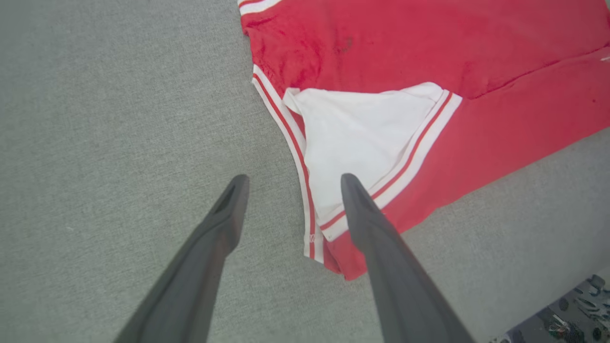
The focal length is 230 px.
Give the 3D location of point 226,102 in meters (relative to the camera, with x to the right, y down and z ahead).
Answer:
(-0.069, -0.054, 0.202)

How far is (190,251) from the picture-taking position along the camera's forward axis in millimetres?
66

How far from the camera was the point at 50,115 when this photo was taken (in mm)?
190

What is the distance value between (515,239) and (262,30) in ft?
1.03

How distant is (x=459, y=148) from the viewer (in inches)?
8.17

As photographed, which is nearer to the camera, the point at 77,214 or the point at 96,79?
the point at 77,214

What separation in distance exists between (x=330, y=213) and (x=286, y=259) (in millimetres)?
52

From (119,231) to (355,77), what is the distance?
0.781ft

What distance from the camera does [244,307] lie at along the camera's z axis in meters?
0.18

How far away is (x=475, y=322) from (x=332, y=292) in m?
0.14

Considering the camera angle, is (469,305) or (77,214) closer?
(77,214)

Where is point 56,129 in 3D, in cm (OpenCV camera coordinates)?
(-21.4, -2.9, 18.8)

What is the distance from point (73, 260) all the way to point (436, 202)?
0.30 meters

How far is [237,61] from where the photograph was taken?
211 millimetres

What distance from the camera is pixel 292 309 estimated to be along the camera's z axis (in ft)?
0.60

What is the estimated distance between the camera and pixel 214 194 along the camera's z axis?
188 millimetres

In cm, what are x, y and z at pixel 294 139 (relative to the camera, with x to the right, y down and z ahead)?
(-0.9, -2.1, 20.0)

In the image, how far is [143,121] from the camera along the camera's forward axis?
194mm

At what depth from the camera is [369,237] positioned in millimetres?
77

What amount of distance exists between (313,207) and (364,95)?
104mm
